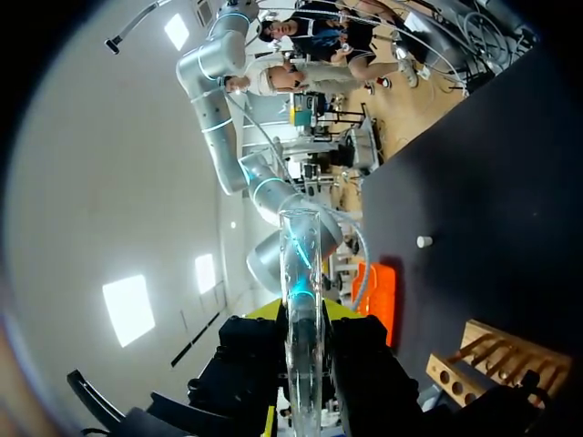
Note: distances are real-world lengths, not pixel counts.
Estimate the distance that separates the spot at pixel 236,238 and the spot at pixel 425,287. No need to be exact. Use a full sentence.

The spot at pixel 236,238 and the spot at pixel 425,287 sit about 4.71 metres from each other.

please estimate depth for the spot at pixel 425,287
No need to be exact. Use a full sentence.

From where the picture was taken, the spot at pixel 425,287 is about 0.33 metres away.

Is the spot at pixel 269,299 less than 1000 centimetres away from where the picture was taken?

Yes.

